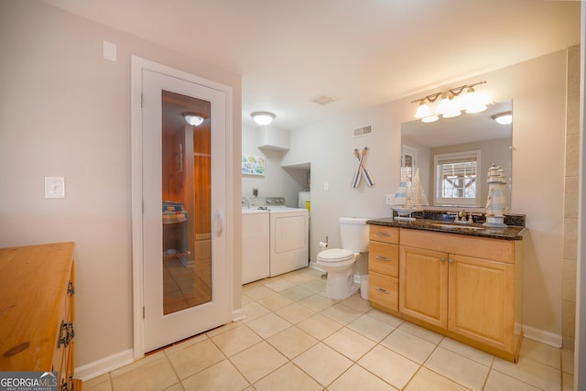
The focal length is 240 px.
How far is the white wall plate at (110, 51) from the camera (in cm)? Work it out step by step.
Edges: (109, 42), (109, 60)
Actual size: about 12.3 cm
Size in pixels = 60 - 42 = 18 px
Distance = focal length * actual size / size in pixels = 240 * 12.3 / 18 = 164.0 cm
